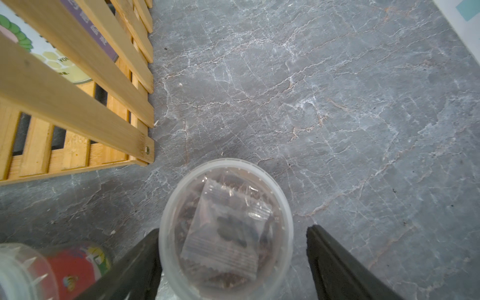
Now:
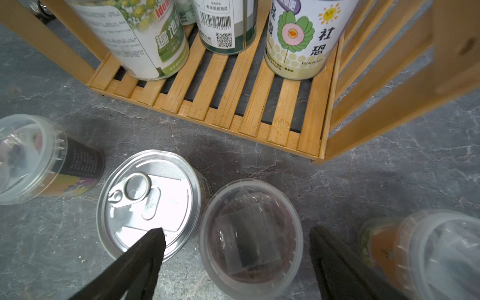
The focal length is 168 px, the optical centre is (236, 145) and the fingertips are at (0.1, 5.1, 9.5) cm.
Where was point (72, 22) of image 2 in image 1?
out of view
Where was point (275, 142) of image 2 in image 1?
[71, 167]
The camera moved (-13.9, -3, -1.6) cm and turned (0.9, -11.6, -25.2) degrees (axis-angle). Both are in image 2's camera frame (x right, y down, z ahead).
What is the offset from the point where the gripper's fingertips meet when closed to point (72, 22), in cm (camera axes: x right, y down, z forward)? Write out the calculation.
In image 1: out of view, so can't triangulate
Depth ≈ 17.5 cm
Right of the camera ≈ -17.2 cm
Down from the camera ≈ -11.9 cm
Offset = (right, down, depth) - fingertips = (-17.2, -11.9, 17.5) - (0.1, 5.1, 9.5) = (-17.3, -17.0, 8.0) cm
Is that point where the fingertips would close? no
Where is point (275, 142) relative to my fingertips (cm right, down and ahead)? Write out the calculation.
In image 1: (71, 167)
Lens distortion: small
With the camera's turn undone = (71, 167) rotated by (-0.9, 11.6, 25.2) degrees = (131, 111)
Shift in x = 131 - 275 = -144 px
Pixels from centre = 131 - 236 = -105 px
Depth = (focal length · move right - pixels from centre · move ahead) / shift = (168 · (-13.9) - (-105) · (-1.6)) / (-144) = (-2335.2 - 168) / (-144) = -2503.2 / (-144) = 17.4 cm
Right of the camera = (x - centre x) · depth / focal length = (275 - 236) · 17.4 / 168 = 4.0 cm
Down from the camera = (y - centre y) · depth / focal length = (142 - 145) · 17.4 / 168 = -0.3 cm
Offset = (right, down, depth) - fingertips = (4.0, -0.3, 17.4) - (0.1, 5.1, 9.5) = (3.9, -5.4, 7.9) cm
Is that point where the fingertips would close? no
